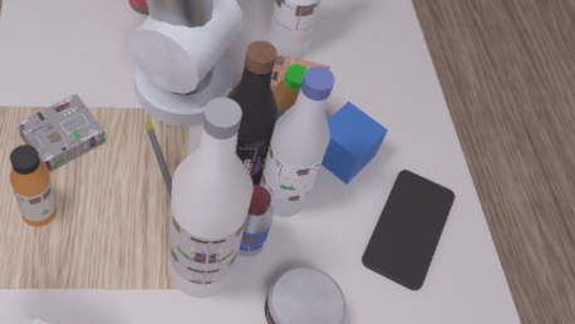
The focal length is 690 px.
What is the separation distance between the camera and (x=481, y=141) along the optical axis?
80.02 inches

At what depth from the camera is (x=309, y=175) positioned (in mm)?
780

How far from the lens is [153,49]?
0.80m

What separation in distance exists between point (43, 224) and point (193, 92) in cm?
25.3

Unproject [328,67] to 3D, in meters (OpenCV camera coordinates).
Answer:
(0.055, -0.130, 0.958)

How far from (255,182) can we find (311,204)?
0.246 feet

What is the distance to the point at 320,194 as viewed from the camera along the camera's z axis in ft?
2.89

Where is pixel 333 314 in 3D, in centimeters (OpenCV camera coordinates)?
(4.7, 16.1, 76.1)

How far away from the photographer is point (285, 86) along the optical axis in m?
0.83

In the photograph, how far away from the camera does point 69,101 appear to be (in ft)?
2.81

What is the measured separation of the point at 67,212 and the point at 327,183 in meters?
0.33

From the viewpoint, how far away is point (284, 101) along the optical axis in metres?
0.84

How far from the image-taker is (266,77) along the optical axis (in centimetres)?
70.0
